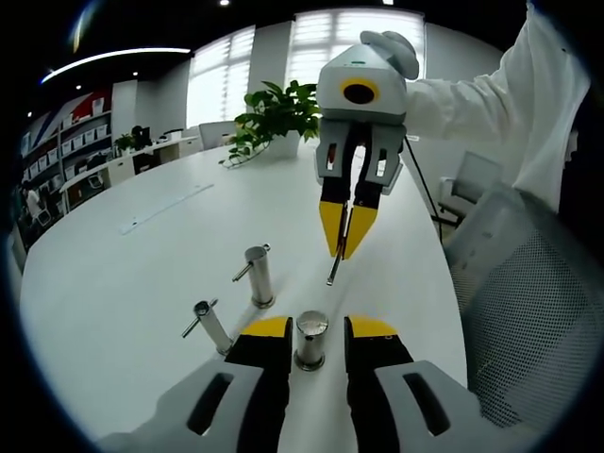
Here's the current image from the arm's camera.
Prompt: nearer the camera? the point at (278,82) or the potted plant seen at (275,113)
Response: The potted plant seen at (275,113).

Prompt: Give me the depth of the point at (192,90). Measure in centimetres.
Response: 271.1 cm.

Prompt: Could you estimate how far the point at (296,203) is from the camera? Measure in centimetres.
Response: 42.0 cm.

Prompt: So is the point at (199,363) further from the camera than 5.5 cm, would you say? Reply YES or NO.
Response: YES.

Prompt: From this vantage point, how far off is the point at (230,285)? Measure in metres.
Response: 0.211 m.

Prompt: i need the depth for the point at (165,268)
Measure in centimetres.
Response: 21.4 cm.

